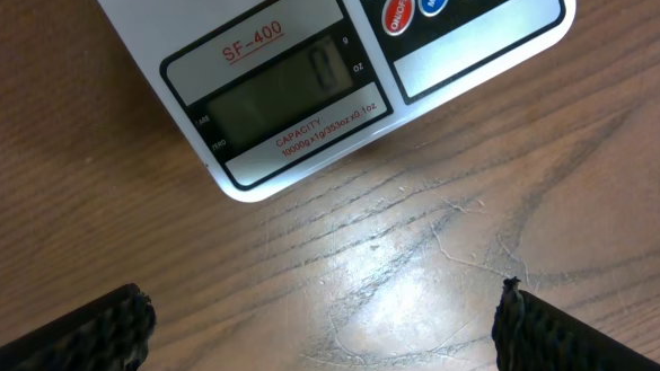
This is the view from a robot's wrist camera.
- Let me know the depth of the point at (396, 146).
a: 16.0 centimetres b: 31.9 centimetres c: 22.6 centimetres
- a
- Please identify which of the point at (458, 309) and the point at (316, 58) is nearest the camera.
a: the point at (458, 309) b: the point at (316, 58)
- b
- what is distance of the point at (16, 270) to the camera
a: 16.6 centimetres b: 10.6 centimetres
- a
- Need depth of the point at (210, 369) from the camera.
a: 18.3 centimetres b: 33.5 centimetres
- a
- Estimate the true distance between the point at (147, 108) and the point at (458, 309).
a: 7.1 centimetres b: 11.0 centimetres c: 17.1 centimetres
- c
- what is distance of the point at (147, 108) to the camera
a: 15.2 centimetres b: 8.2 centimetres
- a
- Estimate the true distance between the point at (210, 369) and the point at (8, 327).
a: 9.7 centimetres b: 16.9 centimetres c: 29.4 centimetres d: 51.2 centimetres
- a
